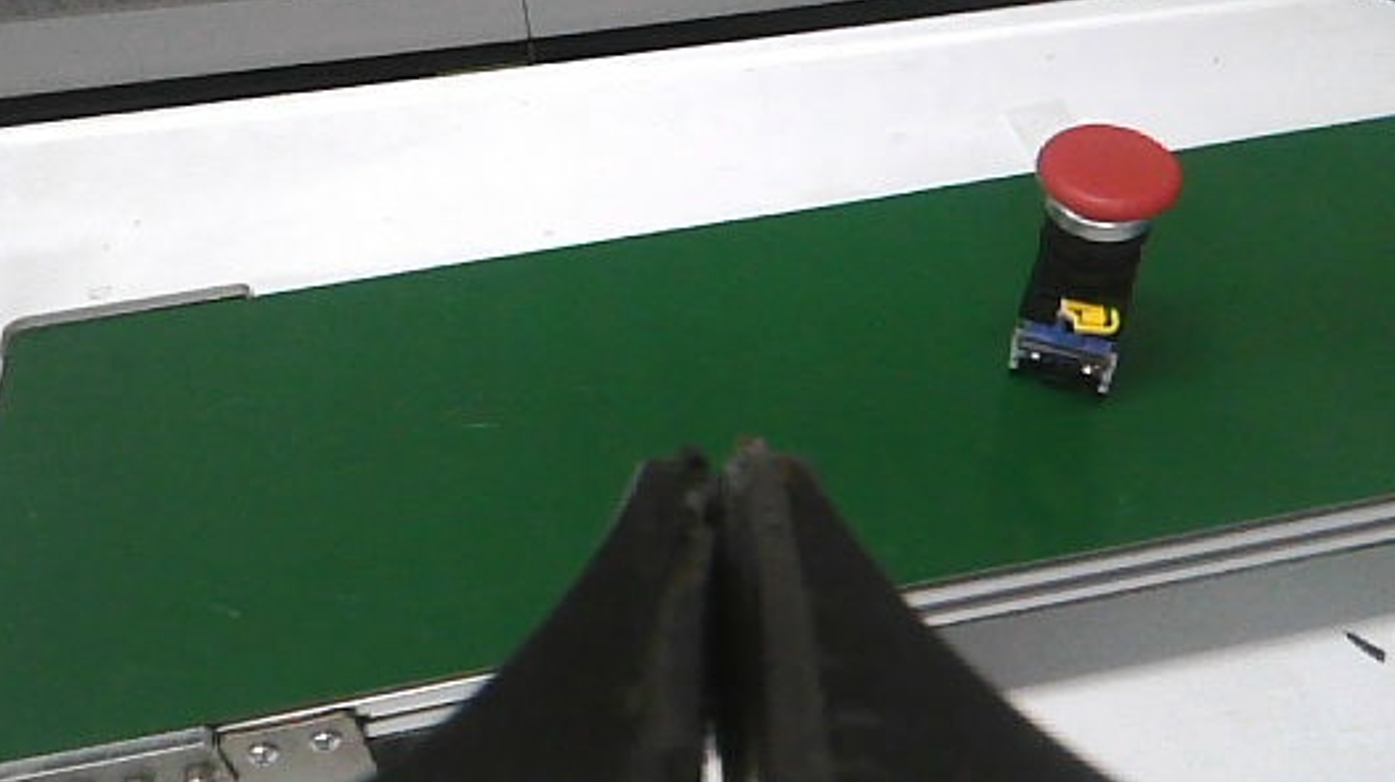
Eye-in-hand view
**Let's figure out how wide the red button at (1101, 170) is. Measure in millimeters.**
I'd estimate 37 mm.

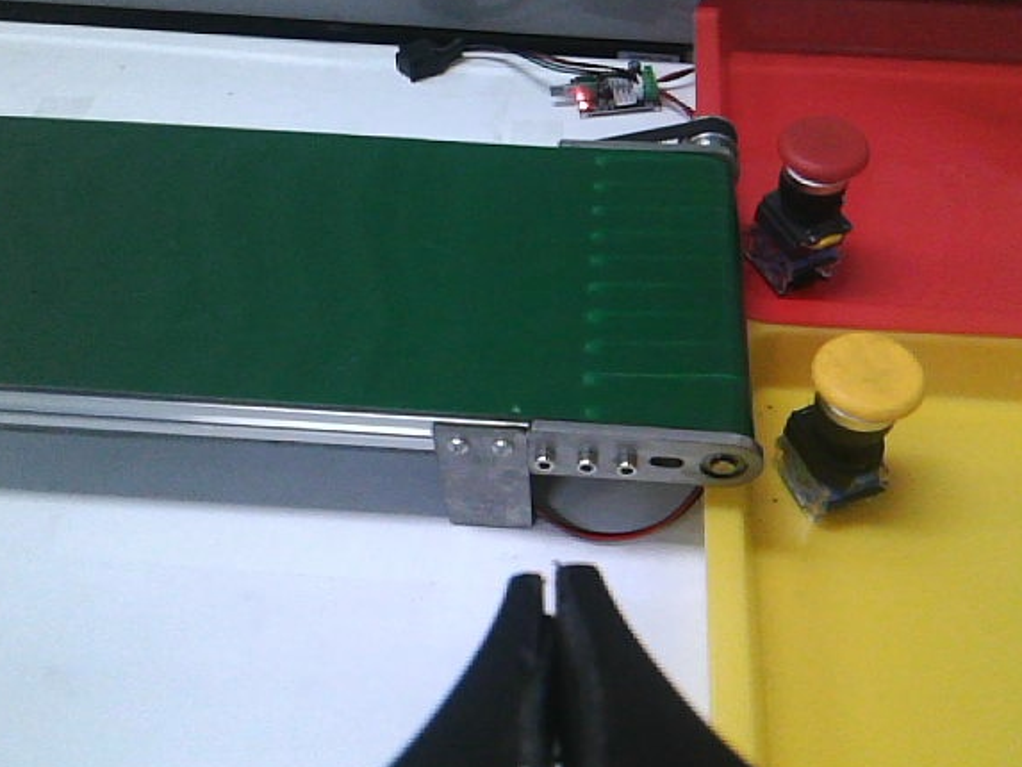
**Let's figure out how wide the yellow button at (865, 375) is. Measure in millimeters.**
I'd estimate 36 mm.

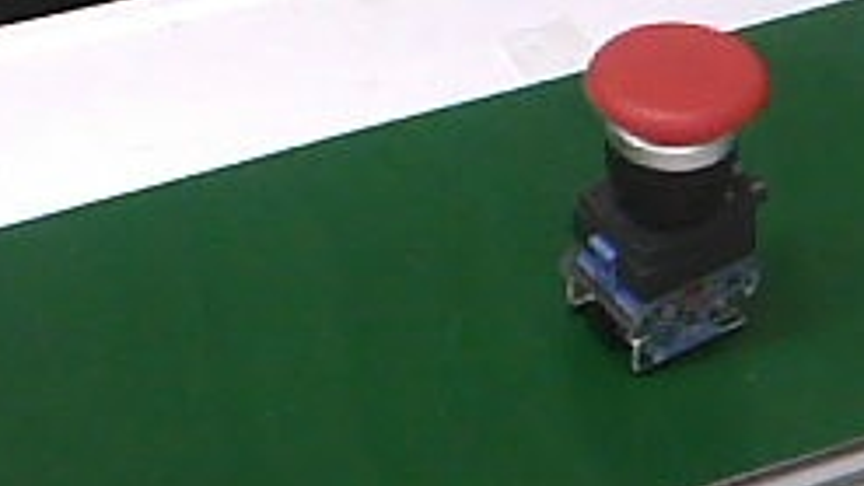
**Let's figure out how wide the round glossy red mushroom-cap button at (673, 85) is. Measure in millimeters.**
I'd estimate 36 mm.

